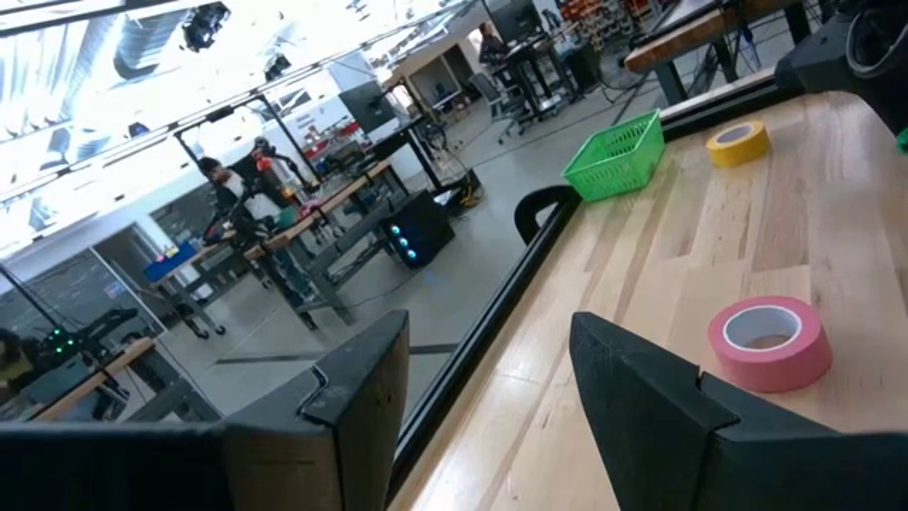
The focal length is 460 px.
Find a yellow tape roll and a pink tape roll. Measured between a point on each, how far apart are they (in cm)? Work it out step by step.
Yellow tape roll: pixel (739, 144), depth ~ 48.8 cm
Pink tape roll: pixel (768, 335), depth ~ 29.7 cm
Difference in the image plane ~ 20.0 cm
Depth difference = 48.8 - 29.7 = 19.1 cm
Straight-line distance = sqrt(difference in the image plane**2 + depth difference**2) = sqrt(20.0**2 + 19.1**2) = 27.7 cm
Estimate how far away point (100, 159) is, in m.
3.83
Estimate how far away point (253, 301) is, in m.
3.98
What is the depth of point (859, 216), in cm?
34.0
